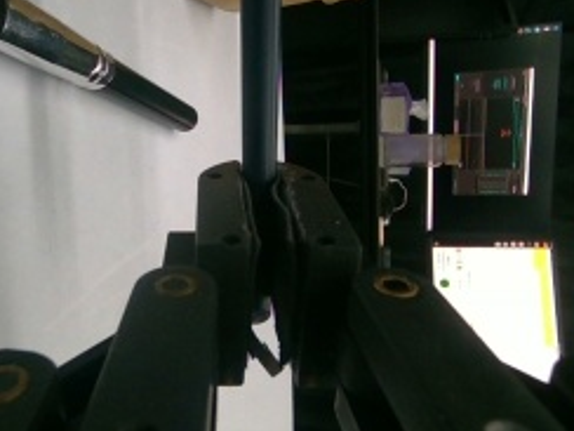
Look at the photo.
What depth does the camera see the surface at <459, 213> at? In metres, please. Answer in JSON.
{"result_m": 1.65}

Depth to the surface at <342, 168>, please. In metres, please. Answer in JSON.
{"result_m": 1.71}

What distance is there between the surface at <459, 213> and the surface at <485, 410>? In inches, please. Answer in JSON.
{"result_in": 66}

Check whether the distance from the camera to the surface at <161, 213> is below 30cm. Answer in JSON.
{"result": true}

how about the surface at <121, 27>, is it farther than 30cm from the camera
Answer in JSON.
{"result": false}

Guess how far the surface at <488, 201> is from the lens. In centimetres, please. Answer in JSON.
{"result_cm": 162}

